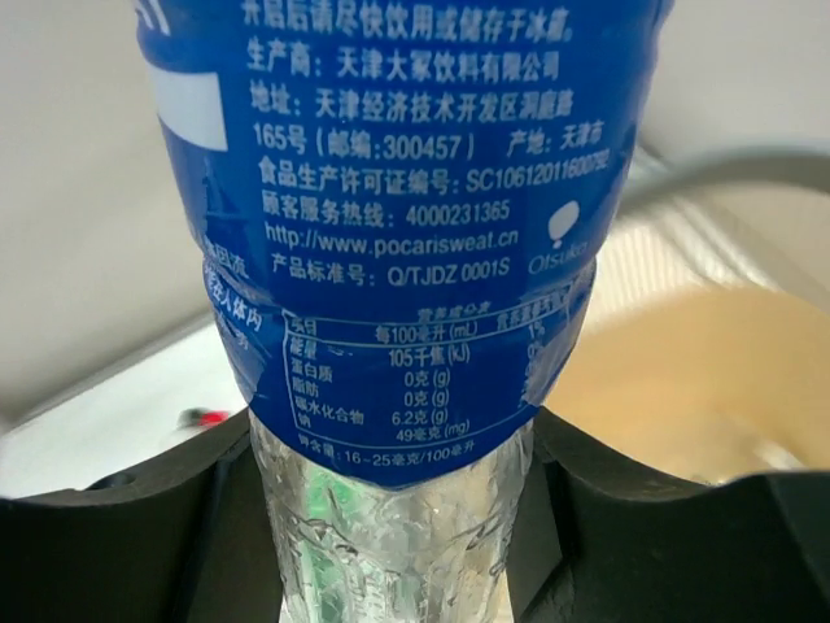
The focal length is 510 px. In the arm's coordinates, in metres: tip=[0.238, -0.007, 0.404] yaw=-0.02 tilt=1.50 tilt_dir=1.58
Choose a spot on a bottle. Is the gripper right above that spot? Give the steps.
Bottle: pixel (402, 169)
Where the gripper would land: (600, 576)
Gap right in the picture: about 0.044 m (measured in the arm's xy plane; from this camera angle, the point appears left of the landing spot)
Gap up in the picture: about -0.025 m (measured in the arm's xy plane; from this camera angle, the point appears above the landing spot)
Picture right, in the arm's axes = (cos(yaw), sin(yaw)) = (cos(-0.02), sin(-0.02)) = (1.000, -0.020)
Picture up, in the arm's axes = (-sin(yaw), cos(yaw)) = (0.020, 1.000)
Move = gap right * picture right + gap up * picture up = 0.044 * (1.000, -0.020) + (-0.025) * (0.020, 1.000) = (0.043, -0.026) m
Goal = tip + move = (0.238, -0.007) + (0.043, -0.026) = (0.281, -0.033) m
Distance to move = sqrt(0.043^2 + (-0.026)^2) = 0.050 m
Lined up (within 0.02 m)? 0.050 >= 0.02, so no
